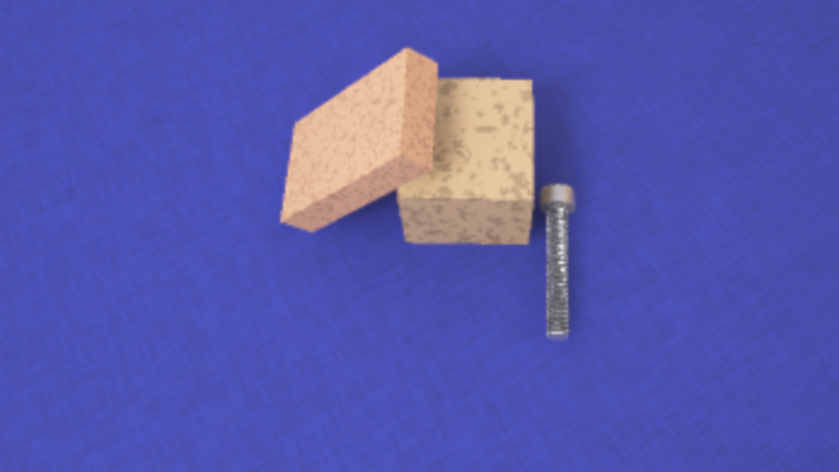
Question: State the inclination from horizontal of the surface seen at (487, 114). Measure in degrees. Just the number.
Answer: 0

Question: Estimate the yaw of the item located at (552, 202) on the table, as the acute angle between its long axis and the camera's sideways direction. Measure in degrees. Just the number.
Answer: 86

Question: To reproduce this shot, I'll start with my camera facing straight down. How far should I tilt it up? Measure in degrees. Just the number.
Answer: 24

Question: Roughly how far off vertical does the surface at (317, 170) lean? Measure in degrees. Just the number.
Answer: 43

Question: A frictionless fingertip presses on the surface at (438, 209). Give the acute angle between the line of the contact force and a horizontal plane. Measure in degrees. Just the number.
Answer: 1

